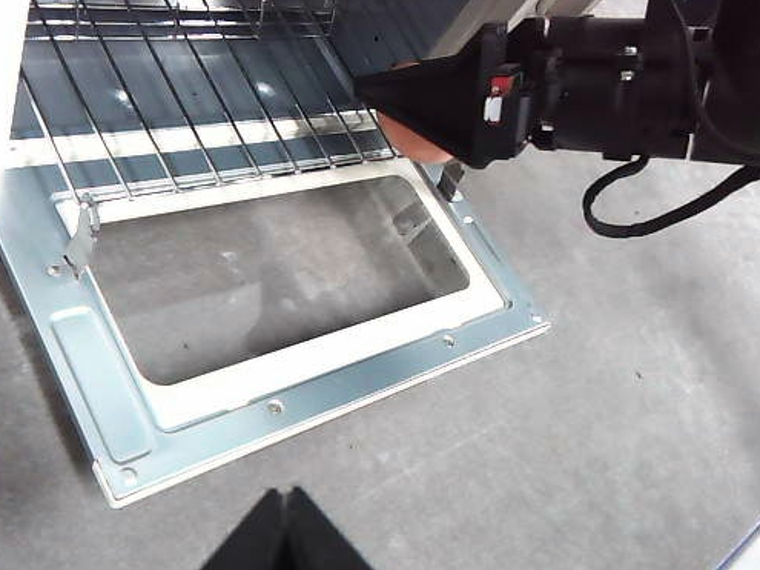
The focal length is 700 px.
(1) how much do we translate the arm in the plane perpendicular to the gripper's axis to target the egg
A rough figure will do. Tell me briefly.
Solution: 3 inches to the right and 2 inches up, roughly.
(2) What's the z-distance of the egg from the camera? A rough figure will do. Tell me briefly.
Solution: Looks like 16 inches.
